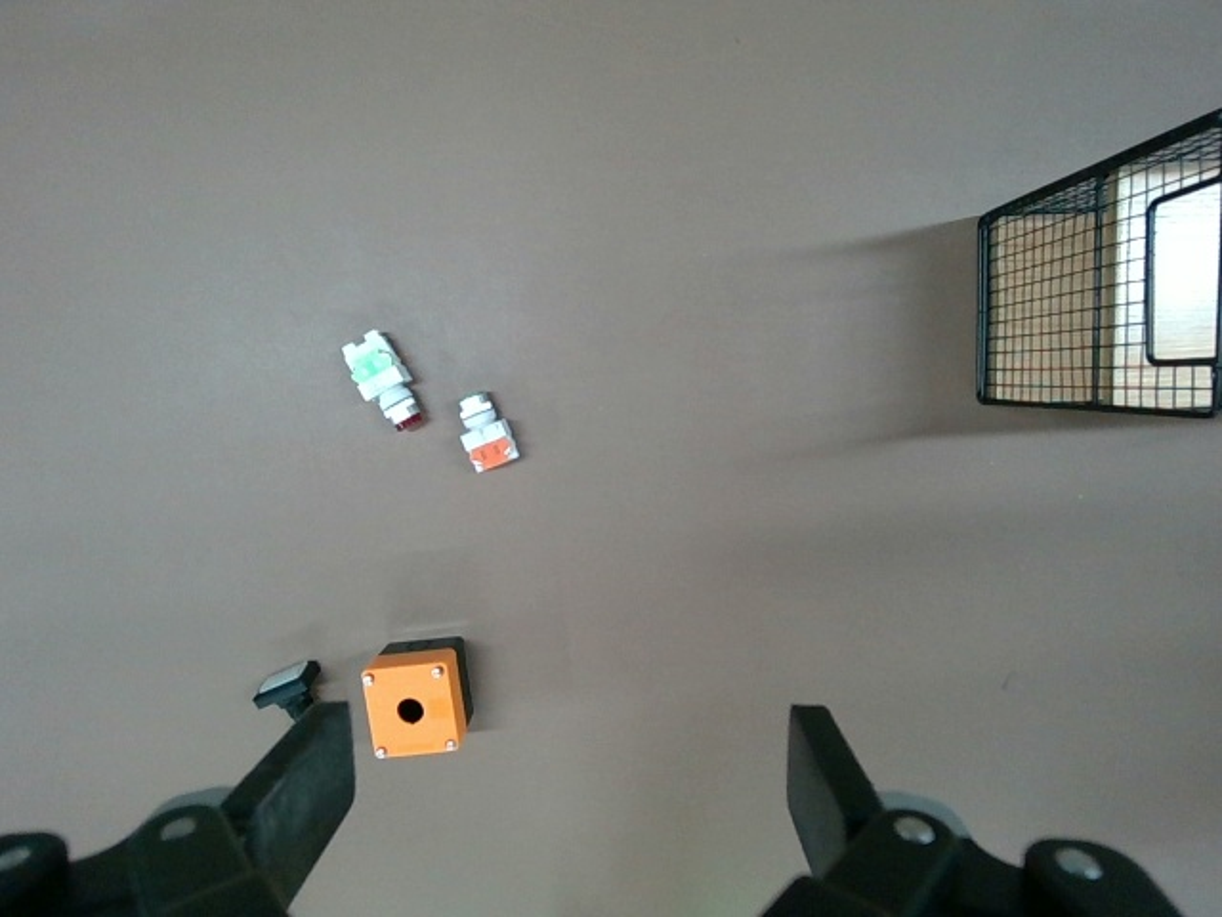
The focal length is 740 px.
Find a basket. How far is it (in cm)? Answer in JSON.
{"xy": [1108, 287], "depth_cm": 46.9}
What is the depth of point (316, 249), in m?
0.62
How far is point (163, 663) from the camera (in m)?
0.67
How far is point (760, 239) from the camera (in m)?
0.62
